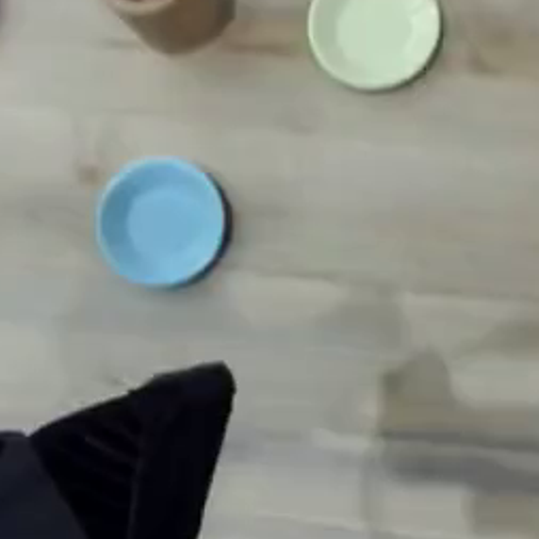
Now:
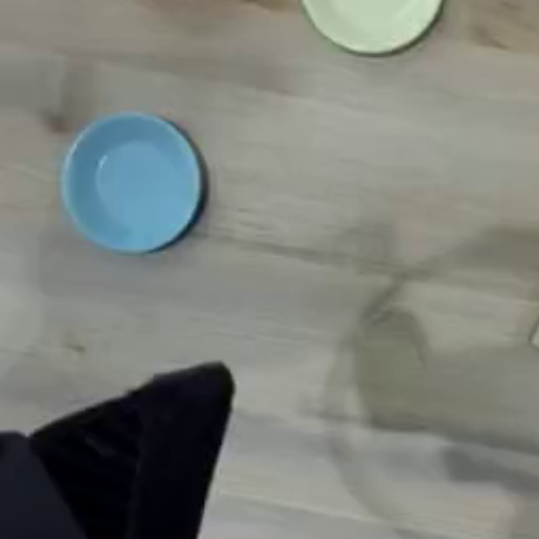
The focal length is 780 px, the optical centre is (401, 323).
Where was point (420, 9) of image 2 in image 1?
[421, 44]
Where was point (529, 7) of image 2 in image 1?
[520, 36]
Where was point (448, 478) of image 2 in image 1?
[468, 485]
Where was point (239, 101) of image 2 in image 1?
[257, 141]
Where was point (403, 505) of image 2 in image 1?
[434, 517]
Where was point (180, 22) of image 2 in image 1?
[200, 74]
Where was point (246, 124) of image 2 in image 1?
[264, 161]
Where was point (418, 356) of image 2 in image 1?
[439, 368]
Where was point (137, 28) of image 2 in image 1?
[162, 83]
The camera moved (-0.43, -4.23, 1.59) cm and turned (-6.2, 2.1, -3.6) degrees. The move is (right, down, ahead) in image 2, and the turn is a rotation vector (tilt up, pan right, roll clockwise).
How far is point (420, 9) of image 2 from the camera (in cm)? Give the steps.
In image 1: (421, 44)
Lens distortion: small
Corrected for the turn = (421, 44) rotated by (6.2, -2.1, 3.6) degrees = (414, -54)
Parallax in y = -54 - 9 = -63 px
Pixels from centre = -54 - 323 = -377 px
Depth = (focal length · move down - pixels from centre · move ahead) / parallax = (780 · (-4.23) - (-377) · 1.59) / (-63) = (-3299.4 - (-599.43)) / (-63) = -2699.97 / (-63) = 42.9 cm
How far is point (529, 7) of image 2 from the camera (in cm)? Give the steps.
In image 1: (520, 36)
Lens distortion: small
Corrected for the turn = (520, 36) rotated by (6.2, -2.1, 3.6) degrees = (517, -55)
Parallax in y = -55 - 7 = -62 px
Pixels from centre = -55 - 323 = -378 px
Depth = (focal length · move down - pixels from centre · move ahead) / parallax = (780 · (-4.23) - (-378) · 1.59) / (-62) = (-3299.4 - (-601.02)) / (-62) = -2698.38 / (-62) = 43.5 cm
